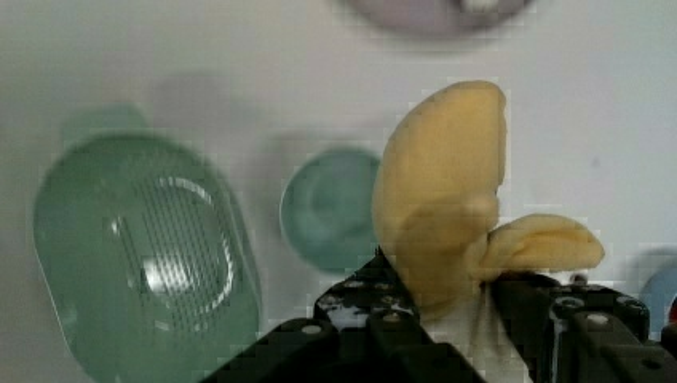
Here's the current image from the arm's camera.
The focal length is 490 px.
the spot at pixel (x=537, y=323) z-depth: 13.3 centimetres
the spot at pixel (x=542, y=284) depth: 13.9 centimetres
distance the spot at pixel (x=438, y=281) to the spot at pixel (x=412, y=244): 1.4 centimetres
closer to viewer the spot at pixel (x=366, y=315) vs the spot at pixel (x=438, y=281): the spot at pixel (x=366, y=315)
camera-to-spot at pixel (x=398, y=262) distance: 16.2 centimetres
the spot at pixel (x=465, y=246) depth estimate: 15.8 centimetres
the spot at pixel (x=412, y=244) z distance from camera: 16.0 centimetres
